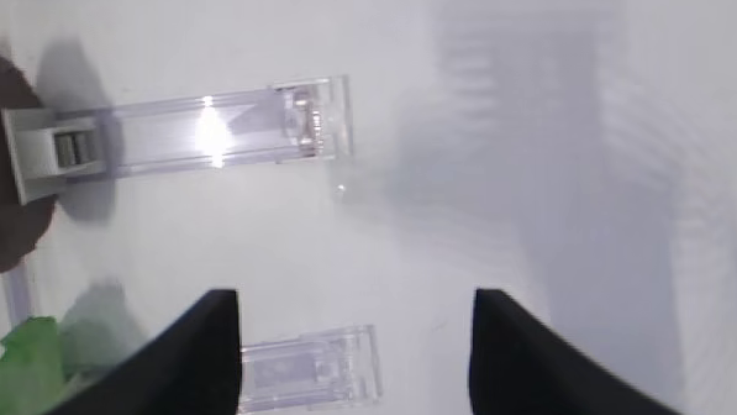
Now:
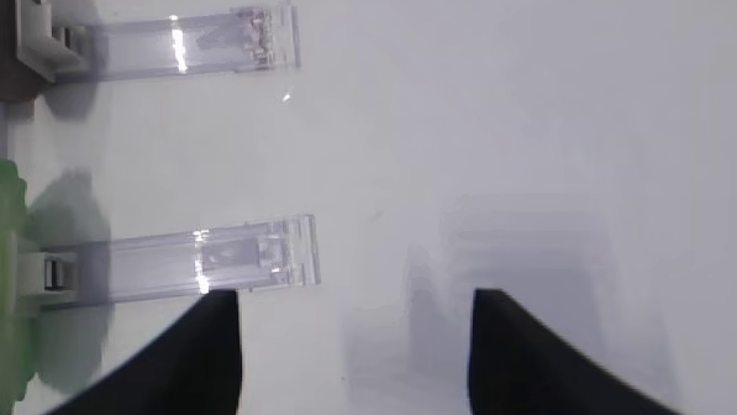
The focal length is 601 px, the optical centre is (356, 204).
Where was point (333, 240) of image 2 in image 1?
[395, 354]
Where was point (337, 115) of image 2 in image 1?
[399, 215]
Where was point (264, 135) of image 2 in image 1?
[315, 239]
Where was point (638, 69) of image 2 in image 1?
out of view
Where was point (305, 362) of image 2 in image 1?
out of view
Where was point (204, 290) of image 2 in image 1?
[260, 406]
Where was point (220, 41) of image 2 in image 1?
[256, 125]
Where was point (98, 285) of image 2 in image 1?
hidden
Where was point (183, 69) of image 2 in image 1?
[215, 161]
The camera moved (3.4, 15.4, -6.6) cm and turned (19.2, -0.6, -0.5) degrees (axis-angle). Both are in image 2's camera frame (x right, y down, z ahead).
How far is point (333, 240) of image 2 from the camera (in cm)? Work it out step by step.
In image 1: (395, 354)
Lens distortion: small
Without the rotation = (395, 354) rotated by (-19.2, 0.6, 0.5) degrees = (406, 598)
Disparity in y = 598 - 240 = 358 px
Pixels from centre = 598 - 204 = 394 px
Depth = (focal length · move down - pixels from centre · move ahead) / disparity = (601 · 15.4 - 394 · (-6.6)) / 358 = (9255.4 - (-2600.4)) / 358 = 11855.8 / 358 = 33.1 cm
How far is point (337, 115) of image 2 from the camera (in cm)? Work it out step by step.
In image 1: (399, 215)
Lens distortion: small
Without the rotation = (399, 215) rotated by (-19.2, 0.6, 0.5) degrees = (407, 426)
Disparity in y = 426 - 115 = 311 px
Pixels from centre = 426 - 204 = 222 px
Depth = (focal length · move down - pixels from centre · move ahead) / disparity = (601 · 15.4 - 222 · (-6.6)) / 311 = (9255.4 - (-1465.2)) / 311 = 10720.6 / 311 = 34.5 cm
